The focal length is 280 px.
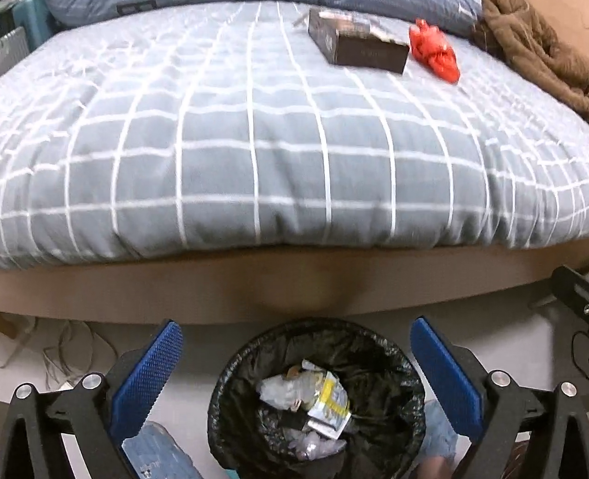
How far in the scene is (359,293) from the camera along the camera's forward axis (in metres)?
0.327

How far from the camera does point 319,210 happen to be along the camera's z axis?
0.182 m

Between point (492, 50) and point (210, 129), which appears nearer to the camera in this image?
point (210, 129)

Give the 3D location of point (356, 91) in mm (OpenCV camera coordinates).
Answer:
(53, -126, 215)

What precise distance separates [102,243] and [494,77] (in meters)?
0.682

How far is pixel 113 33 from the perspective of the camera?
16.67 inches

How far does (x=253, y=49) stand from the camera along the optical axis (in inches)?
11.40

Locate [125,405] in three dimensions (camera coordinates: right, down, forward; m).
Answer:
(-0.048, 0.047, 0.060)

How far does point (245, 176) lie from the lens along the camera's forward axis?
0.172 meters

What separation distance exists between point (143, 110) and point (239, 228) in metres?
0.121

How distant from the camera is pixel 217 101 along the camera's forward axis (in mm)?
191

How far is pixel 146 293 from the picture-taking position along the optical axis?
0.273m

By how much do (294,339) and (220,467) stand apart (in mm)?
361

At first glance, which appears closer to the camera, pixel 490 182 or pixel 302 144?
pixel 302 144

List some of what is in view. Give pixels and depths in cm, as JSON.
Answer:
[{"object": "bin", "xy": [409, 385], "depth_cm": 32.7}, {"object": "bed", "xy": [251, 150], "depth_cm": 17.4}]

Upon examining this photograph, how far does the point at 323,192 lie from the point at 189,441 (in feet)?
1.903

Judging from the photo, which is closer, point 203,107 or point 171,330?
point 171,330

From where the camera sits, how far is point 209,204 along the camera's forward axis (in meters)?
0.168
